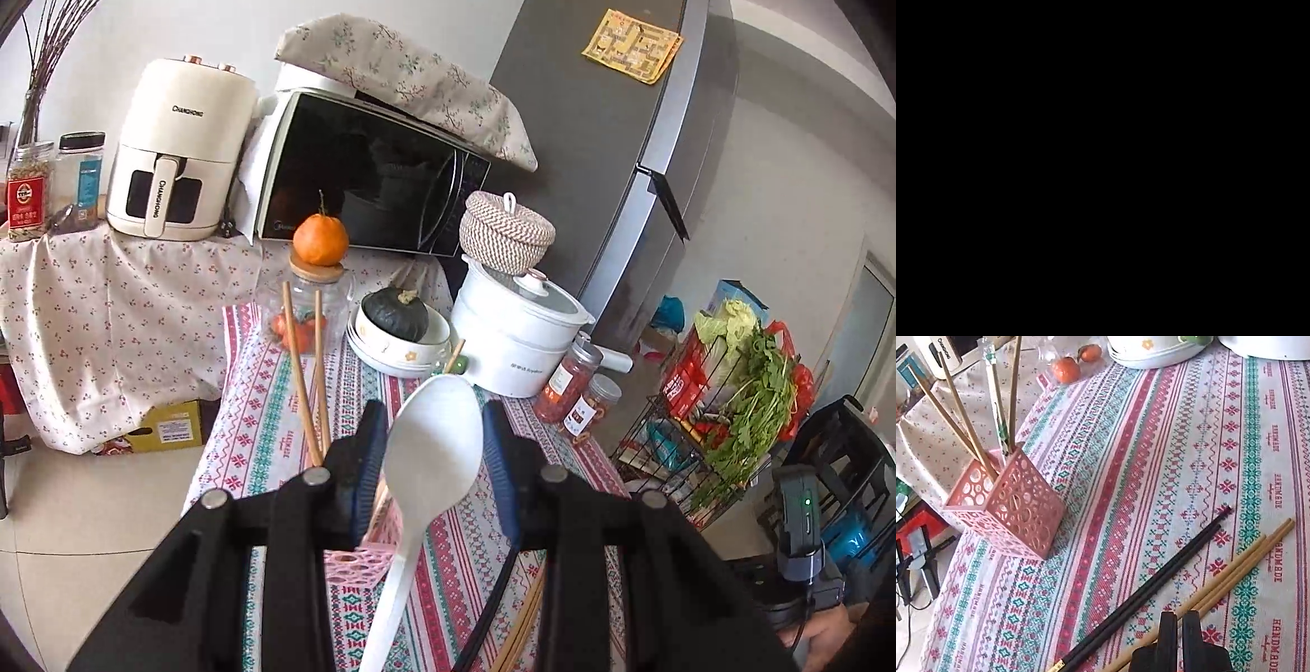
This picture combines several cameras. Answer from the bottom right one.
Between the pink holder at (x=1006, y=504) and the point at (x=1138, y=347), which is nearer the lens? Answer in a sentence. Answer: The point at (x=1138, y=347) and the pink holder at (x=1006, y=504) differ in depth, and the closer of them is the pink holder at (x=1006, y=504).
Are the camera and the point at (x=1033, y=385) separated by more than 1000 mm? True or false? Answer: False.
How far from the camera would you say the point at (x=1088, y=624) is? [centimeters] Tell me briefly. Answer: The point at (x=1088, y=624) sits 25 cm from the camera.
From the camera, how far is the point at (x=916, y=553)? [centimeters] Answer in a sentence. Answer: Relative to the camera, the point at (x=916, y=553) sits at a depth of 84 cm.
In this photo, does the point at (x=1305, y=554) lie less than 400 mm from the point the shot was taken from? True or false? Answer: True.
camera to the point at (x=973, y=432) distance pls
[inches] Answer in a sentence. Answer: The distance from the camera to the point at (x=973, y=432) is 12 in.
